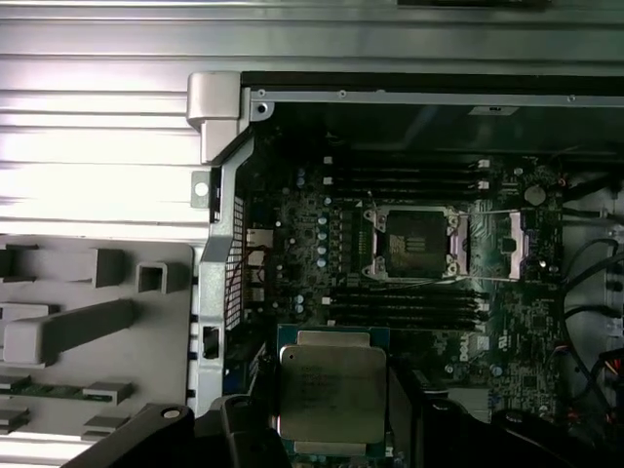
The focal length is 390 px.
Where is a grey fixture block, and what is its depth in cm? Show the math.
Pixel: (118, 392)
Edges: (83, 391), (130, 394)
Span in pixels = sqrt((130 - 83)**2 + (394 - 391)**2) = 47 px
Real span ~ 4.4 cm
Depth = focal length * real span / span in pixels = 390 * 4.4 / 47 = 36.5 cm
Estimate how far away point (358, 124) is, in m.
0.293
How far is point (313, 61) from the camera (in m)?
0.406
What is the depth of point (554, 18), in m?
0.399
